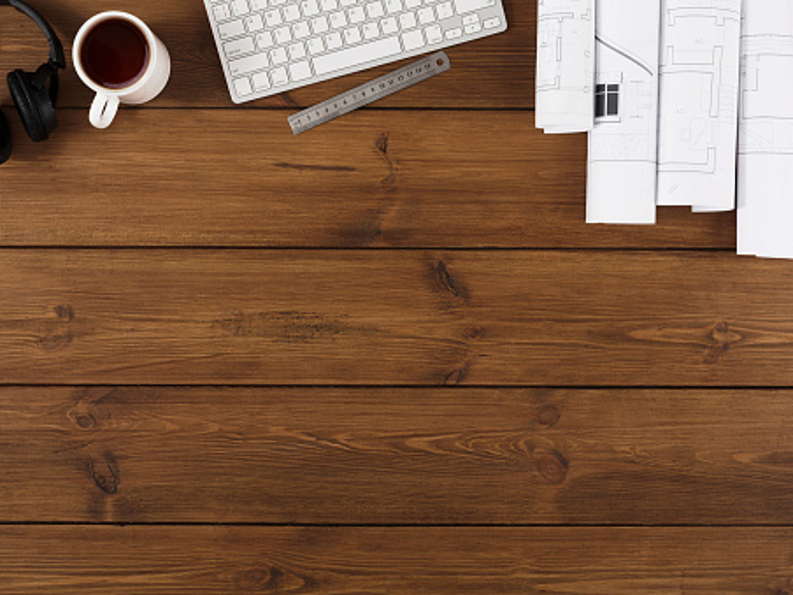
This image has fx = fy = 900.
The estimated width of the white coffee mug at (135, 88) is 9.1 centimetres.
The metal ruler at (371, 92) has a width of 1.9 centimetres.
Taking its longest dimension, the space bar key at (357, 55) measures about 8.7 centimetres.
